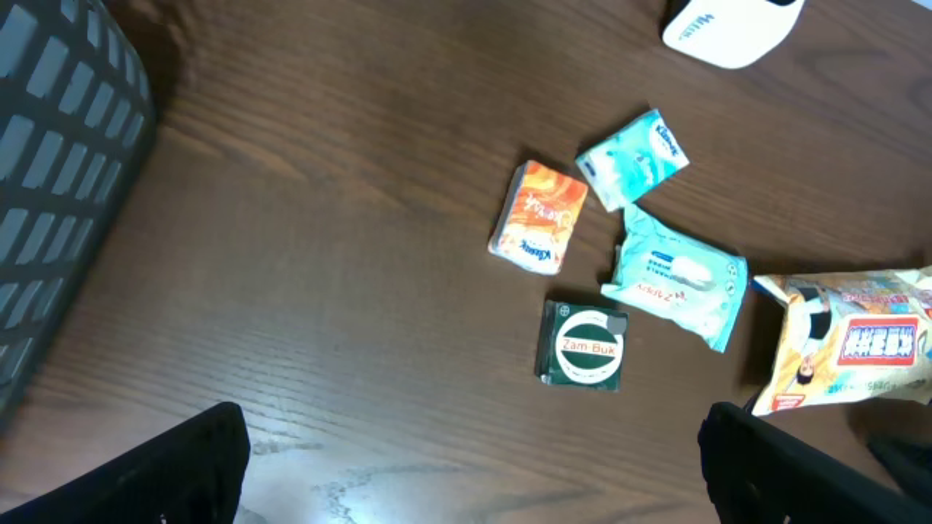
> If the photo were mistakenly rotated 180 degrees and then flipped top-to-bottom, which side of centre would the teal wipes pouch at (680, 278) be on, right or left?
Left.
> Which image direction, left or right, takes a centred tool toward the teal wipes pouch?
Right.
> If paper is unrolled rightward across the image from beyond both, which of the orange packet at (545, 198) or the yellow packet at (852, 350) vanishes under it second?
The yellow packet.
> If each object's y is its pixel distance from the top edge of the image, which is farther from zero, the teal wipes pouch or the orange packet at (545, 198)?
The teal wipes pouch.
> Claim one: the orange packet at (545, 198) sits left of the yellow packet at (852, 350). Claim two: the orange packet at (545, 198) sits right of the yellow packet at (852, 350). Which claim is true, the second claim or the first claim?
The first claim.
